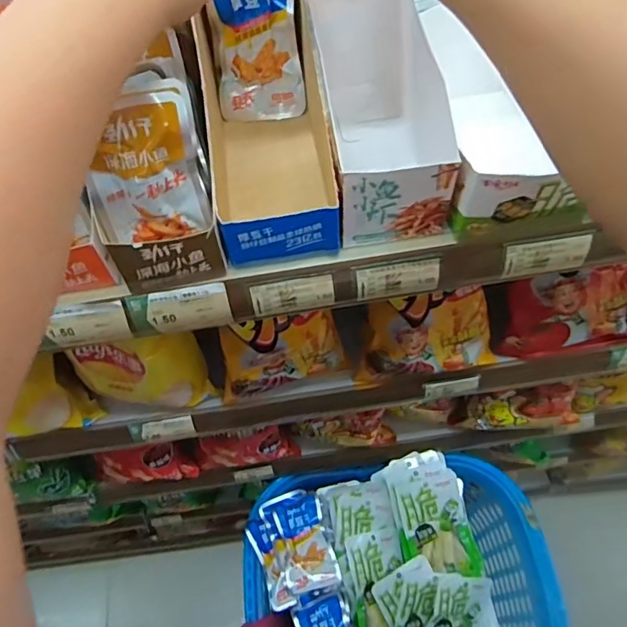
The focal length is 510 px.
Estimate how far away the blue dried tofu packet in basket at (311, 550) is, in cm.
72.0
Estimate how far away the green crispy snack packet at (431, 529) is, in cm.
71.0
